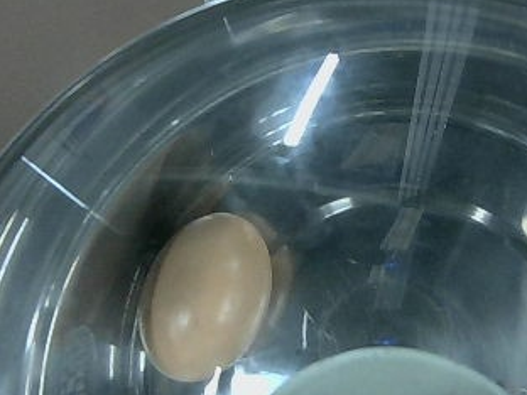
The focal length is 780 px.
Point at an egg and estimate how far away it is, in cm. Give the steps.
Pixel: (208, 284)
Edge pixels: (167, 374), (244, 220)
Span in the image = sqrt((244 - 167)^2 + (374 - 220)^2) = 172 px
Physical span: about 5.6 cm
Depth = focal length * physical span / span in the image = 780 * 5.6 / 172 = 25.4 cm
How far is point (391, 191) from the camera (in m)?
0.28
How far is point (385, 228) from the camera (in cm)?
28.6
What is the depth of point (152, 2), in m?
0.34
